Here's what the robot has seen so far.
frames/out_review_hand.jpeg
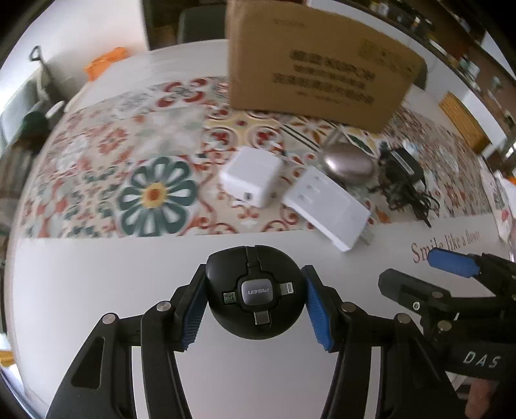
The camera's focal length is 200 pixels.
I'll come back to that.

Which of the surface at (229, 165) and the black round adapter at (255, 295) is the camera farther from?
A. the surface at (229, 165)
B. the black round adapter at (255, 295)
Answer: A
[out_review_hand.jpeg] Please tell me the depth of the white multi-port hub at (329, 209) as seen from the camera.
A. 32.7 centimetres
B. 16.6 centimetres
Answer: B
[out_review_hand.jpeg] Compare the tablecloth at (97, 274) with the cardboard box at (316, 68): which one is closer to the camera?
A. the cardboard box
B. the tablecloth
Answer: B
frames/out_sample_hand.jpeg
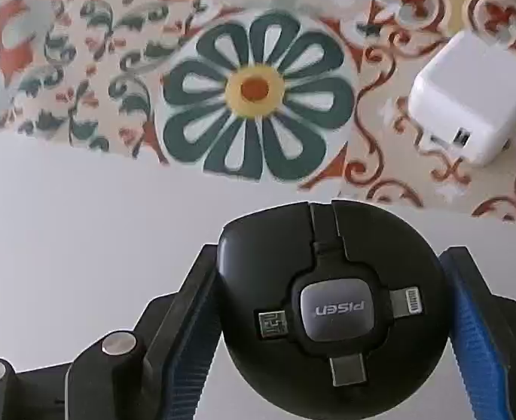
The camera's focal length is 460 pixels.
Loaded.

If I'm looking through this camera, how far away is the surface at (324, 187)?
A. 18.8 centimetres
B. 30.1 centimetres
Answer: A
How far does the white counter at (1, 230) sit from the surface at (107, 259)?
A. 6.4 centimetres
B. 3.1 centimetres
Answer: A
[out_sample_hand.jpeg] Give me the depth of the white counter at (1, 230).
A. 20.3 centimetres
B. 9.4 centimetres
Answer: A
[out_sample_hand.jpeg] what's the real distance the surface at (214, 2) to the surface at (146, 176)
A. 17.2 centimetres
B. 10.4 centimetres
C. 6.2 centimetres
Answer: B
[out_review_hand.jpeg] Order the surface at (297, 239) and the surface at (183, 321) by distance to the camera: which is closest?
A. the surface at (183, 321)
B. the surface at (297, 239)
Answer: A
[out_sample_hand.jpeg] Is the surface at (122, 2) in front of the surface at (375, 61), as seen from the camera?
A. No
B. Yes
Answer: A
